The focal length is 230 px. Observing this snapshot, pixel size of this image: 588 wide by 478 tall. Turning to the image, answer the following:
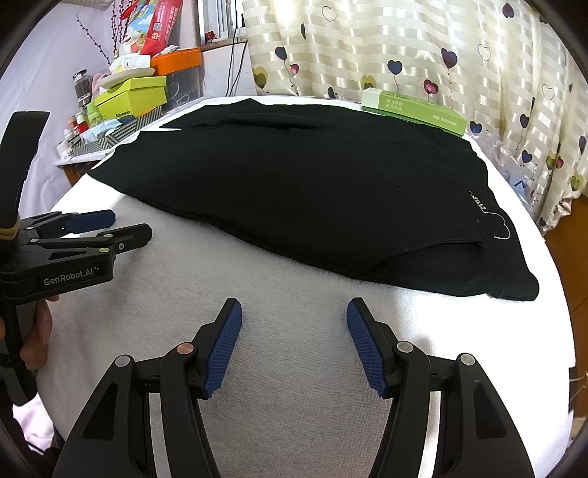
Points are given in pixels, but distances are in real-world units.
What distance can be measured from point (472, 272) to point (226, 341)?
0.159 metres

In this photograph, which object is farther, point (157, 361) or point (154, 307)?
point (154, 307)

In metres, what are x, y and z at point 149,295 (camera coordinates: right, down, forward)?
(-0.097, 0.033, 0.128)

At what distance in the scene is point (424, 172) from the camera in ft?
0.649

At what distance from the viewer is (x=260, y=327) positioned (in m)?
0.116

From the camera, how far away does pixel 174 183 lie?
8.08 inches

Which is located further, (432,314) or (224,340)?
(432,314)

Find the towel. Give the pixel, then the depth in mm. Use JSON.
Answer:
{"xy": [294, 368], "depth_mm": 101}

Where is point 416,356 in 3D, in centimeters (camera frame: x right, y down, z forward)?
(4.5, 4.0, 6.7)

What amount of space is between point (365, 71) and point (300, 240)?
626 millimetres

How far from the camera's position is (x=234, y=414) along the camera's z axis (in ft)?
0.277

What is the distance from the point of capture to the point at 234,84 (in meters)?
0.639

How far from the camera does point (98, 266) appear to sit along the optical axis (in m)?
0.095

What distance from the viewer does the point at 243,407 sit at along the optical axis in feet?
0.286

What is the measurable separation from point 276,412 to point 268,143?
0.856 ft

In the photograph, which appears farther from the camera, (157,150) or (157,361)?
(157,150)

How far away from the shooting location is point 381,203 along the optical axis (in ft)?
0.541

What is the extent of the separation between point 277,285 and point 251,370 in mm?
52
